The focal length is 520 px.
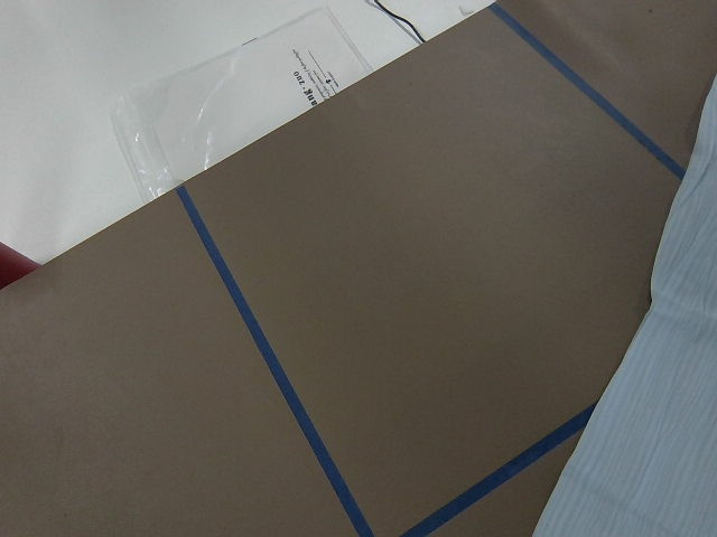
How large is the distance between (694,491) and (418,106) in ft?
1.359

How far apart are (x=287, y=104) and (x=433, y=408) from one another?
46.7 cm

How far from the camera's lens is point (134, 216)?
541 mm

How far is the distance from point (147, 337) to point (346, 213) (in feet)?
0.725

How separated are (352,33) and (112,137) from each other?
1.209ft

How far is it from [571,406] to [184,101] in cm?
63.0

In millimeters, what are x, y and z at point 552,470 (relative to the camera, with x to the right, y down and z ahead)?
(147, 151, 394)

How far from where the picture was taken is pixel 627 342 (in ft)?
1.385

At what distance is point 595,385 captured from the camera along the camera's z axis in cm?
41.3

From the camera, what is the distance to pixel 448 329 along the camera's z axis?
0.448 metres

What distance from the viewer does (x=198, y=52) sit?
0.771 meters

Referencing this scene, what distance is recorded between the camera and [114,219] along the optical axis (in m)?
0.674

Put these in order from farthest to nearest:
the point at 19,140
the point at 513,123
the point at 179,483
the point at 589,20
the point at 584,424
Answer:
the point at 19,140 > the point at 589,20 > the point at 513,123 > the point at 179,483 > the point at 584,424

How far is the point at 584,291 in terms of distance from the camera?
0.443 m

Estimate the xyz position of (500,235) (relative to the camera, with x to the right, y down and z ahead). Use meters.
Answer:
(0.129, -0.033, 0.475)

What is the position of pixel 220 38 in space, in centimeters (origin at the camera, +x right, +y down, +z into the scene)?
(-20.7, -34.8, 77.5)

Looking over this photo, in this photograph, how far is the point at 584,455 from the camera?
39.2 cm

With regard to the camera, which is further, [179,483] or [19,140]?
[19,140]

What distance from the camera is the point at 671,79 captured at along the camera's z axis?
0.513 m

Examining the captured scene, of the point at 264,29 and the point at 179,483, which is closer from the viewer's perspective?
the point at 179,483

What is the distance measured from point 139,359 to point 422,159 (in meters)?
0.331

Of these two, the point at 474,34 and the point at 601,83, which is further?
the point at 474,34

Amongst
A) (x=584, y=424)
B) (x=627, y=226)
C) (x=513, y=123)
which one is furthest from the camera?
(x=513, y=123)
